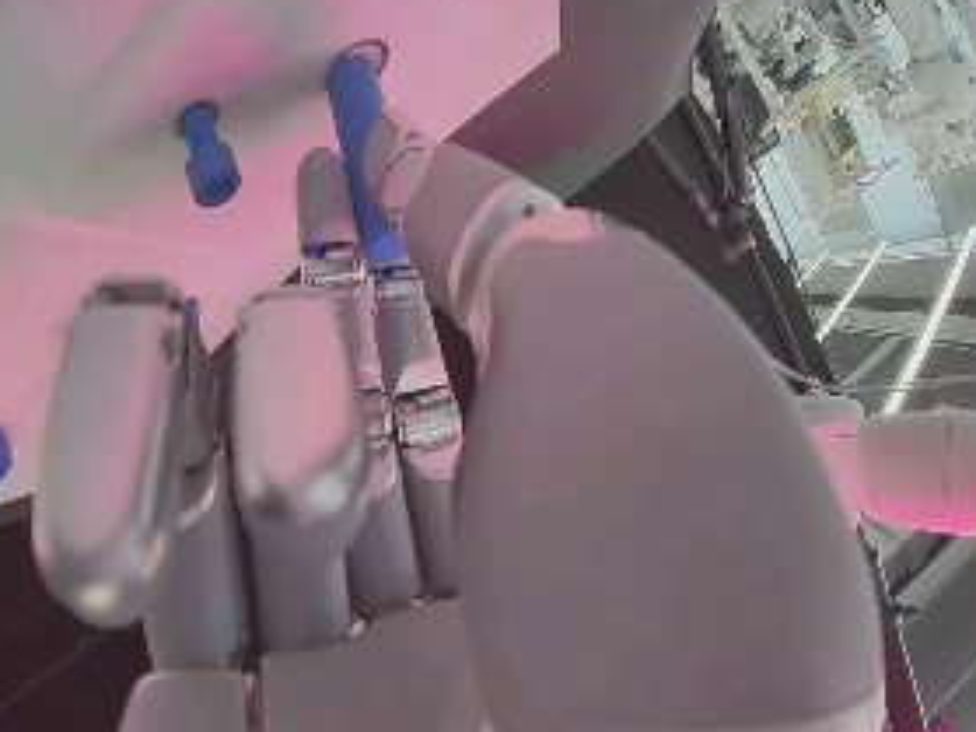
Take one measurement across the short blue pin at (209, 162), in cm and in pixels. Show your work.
Real span ≈ 2.4 cm
Endpoints: (194, 103), (220, 205)
Apparent span = √((220 - 194)² + (205 - 103)²) = 105 px
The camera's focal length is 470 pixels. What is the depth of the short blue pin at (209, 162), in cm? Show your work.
Depth = focal length · real span / apparent span = 470 · 2.4 / 105 = 10.7 cm
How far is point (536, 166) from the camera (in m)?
0.397
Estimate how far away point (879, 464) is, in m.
0.346
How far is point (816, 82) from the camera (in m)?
2.552
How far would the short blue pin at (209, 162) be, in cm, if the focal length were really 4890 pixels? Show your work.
Depth = focal length · real span / apparent span = 4890 · 2.4 / 105 = 111.8 cm
